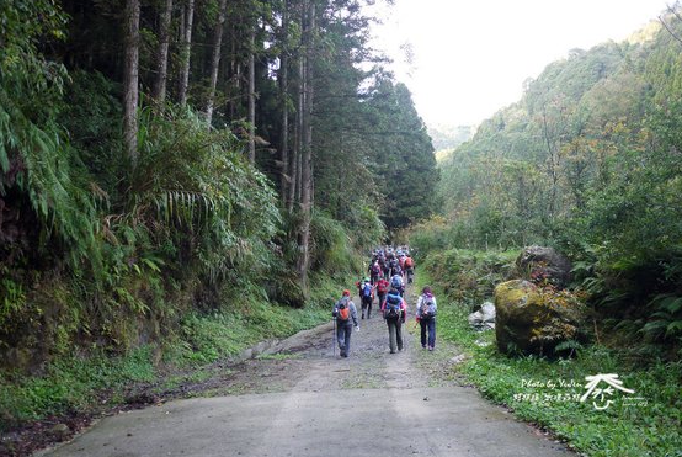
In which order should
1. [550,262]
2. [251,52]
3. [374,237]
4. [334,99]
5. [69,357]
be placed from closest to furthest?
[69,357] < [550,262] < [251,52] < [334,99] < [374,237]

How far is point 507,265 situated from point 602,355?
8.09 meters

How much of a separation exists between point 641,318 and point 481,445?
4.91 m

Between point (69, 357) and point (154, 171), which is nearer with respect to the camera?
point (69, 357)

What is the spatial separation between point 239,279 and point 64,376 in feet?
20.9

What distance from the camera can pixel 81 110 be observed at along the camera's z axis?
34.3ft

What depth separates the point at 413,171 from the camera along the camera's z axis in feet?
140

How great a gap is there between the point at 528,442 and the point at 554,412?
1012 millimetres

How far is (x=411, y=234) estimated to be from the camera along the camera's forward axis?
1731 inches

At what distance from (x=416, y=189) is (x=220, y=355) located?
33.9 metres

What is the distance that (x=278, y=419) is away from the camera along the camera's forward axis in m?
6.29

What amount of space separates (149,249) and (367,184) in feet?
51.4

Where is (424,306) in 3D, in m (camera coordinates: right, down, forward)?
(1.99, 1.86, 11.87)

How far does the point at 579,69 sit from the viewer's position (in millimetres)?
62793

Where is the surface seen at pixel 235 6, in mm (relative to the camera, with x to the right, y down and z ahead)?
(-2857, -6009, 13100)

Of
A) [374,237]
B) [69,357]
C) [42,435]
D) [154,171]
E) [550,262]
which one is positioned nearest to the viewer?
[42,435]

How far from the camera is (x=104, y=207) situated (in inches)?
360

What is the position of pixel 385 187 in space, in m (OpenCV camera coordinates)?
(3.55, -3.24, 38.94)

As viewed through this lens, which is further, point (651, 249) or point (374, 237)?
point (374, 237)

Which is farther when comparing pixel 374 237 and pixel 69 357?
pixel 374 237

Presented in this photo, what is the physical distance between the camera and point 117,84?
12964 millimetres

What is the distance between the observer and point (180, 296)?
11087 millimetres

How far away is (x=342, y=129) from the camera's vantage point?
21139 millimetres
